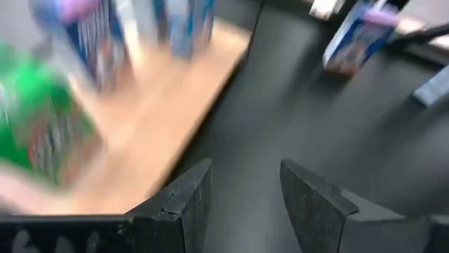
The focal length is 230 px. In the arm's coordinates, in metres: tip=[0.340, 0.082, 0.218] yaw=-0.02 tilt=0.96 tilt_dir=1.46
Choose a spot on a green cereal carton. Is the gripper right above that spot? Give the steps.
Green cereal carton: at (50, 141)
Where the gripper would land: (213, 240)
Gap right in the picture ≈ -0.155 m
Gap up in the picture ≈ 0.056 m
Picture right, in the arm's axes = (cos(yaw), sin(yaw)) = (cos(-0.02), sin(-0.02)) = (1.000, -0.020)
Picture up, in the arm's axes = (-sin(yaw), cos(yaw)) = (0.020, 1.000)
Move = gap right × picture right + gap up × picture up = -0.155 × (1.000, -0.020) + 0.056 × (0.020, 1.000) = (-0.154, 0.059) m
Target = tip + move = (0.340, 0.082) + (-0.154, 0.059) = (0.186, 0.141) m
Distance to move = √((-0.154)² + 0.059²) = 0.165 m
Lined up (within 0.02 m)? 0.165 ≥ 0.02, so no
